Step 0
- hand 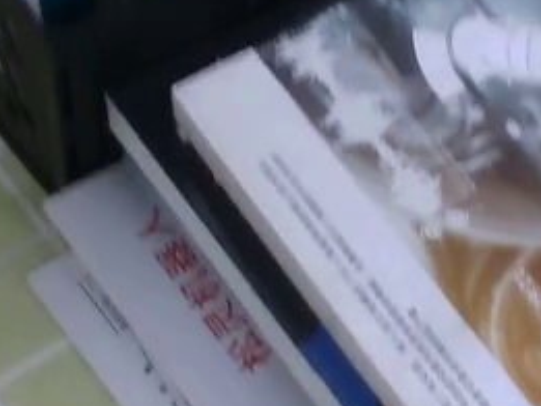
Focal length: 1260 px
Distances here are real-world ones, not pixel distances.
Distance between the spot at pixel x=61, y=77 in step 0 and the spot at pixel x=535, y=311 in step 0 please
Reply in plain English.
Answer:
Just about 15.6 cm.
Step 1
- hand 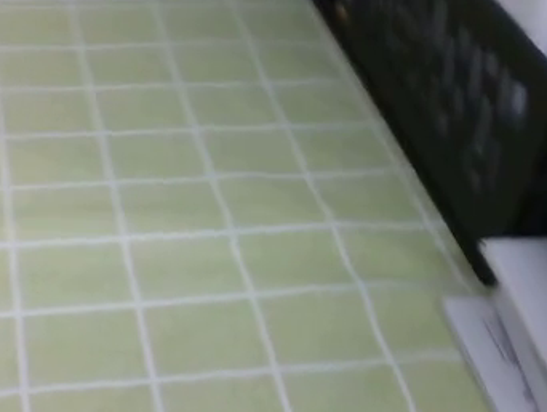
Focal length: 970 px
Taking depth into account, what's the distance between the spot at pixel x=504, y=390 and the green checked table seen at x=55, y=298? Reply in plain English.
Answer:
About 18.2 cm apart.
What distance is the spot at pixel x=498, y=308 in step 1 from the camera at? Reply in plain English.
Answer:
Maybe 41.3 cm.
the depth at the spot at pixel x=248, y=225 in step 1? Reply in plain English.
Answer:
Estimated at 44.2 cm.
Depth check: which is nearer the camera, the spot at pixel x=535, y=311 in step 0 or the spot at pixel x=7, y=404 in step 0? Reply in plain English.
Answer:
The nearer one is the spot at pixel x=535, y=311 in step 0.
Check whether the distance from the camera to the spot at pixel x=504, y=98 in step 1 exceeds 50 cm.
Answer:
No
